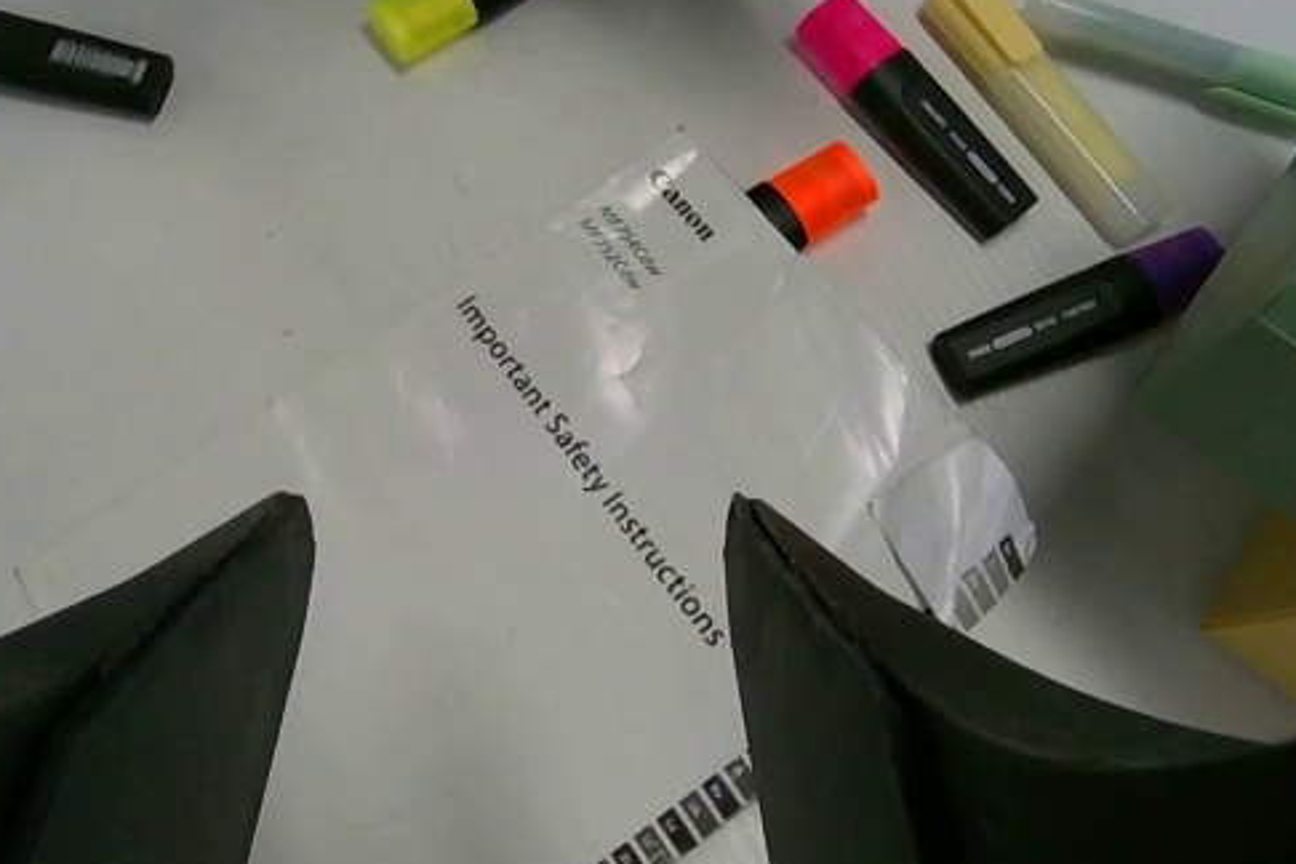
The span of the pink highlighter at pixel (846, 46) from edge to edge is 28 millimeters.
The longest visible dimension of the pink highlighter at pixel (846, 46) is 104 millimeters.
